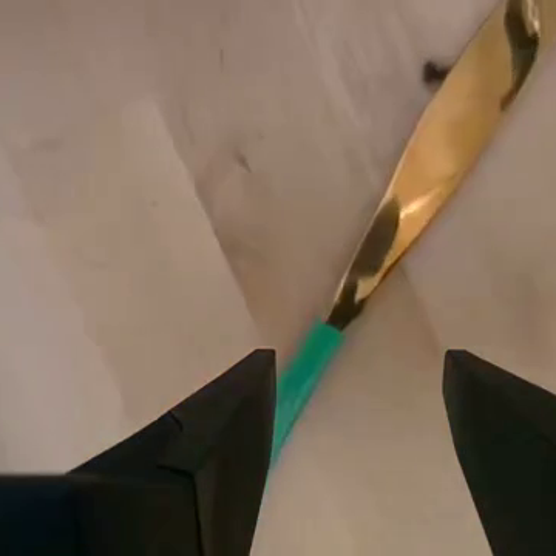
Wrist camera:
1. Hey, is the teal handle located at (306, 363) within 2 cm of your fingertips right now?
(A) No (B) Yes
(A)
